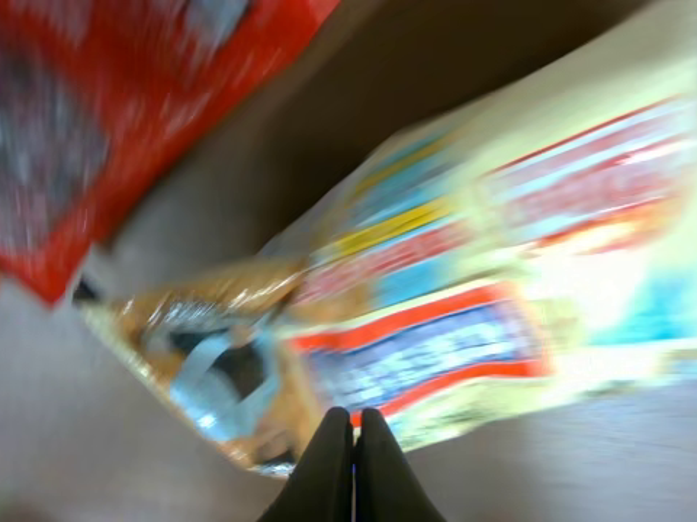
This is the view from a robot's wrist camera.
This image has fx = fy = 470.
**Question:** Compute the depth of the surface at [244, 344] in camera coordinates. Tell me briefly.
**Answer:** The surface at [244, 344] is at a depth of 15 cm.

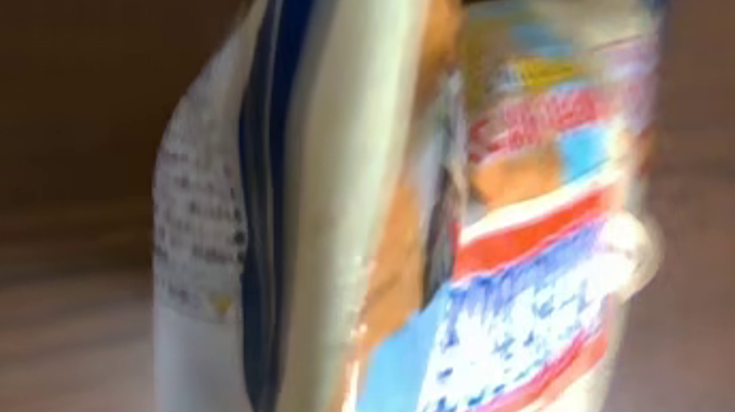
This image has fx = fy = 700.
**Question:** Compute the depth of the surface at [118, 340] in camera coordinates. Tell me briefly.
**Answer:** The surface at [118, 340] is at a depth of 16 cm.

